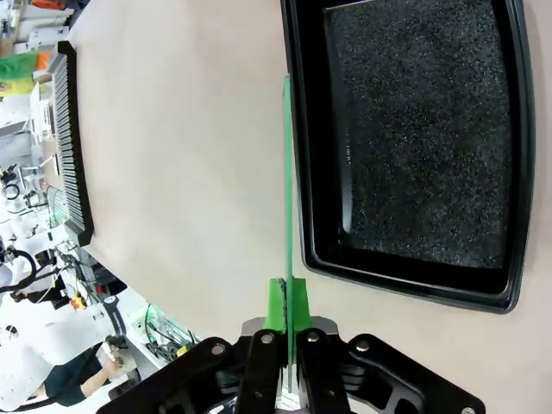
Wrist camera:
| pixel (x=392, y=156) compared to pixel (x=189, y=17), nearer | pixel (x=392, y=156) |
| further back: pixel (x=347, y=55) or pixel (x=238, y=93) | pixel (x=238, y=93) |
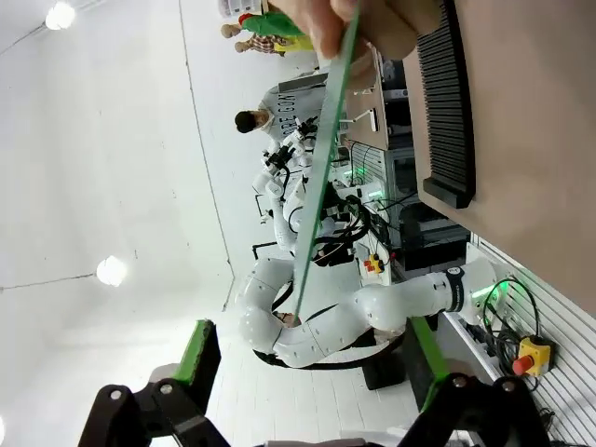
| pixel (x=550, y=205) compared to pixel (x=275, y=124), nearer | pixel (x=550, y=205) |
| further back: pixel (x=92, y=183) or pixel (x=264, y=415) | pixel (x=92, y=183) |
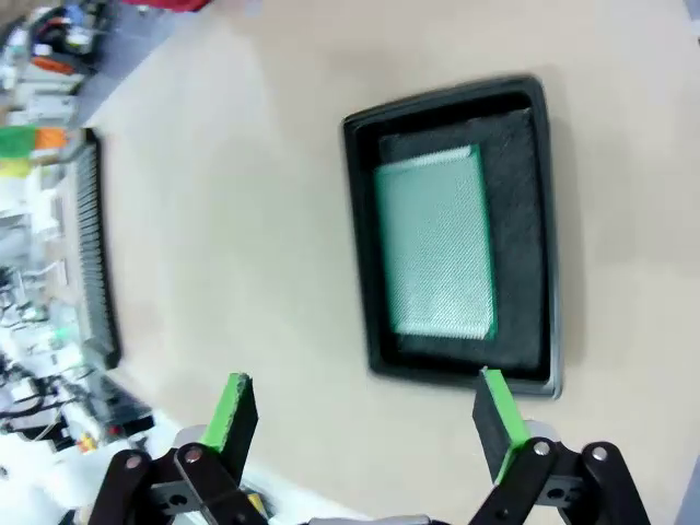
| pixel (x=360, y=166) compared to pixel (x=334, y=243), nearer | pixel (x=360, y=166) |
| further back: the thin green patterned PCB near (x=434, y=243) or pixel (x=133, y=155) | pixel (x=133, y=155) |
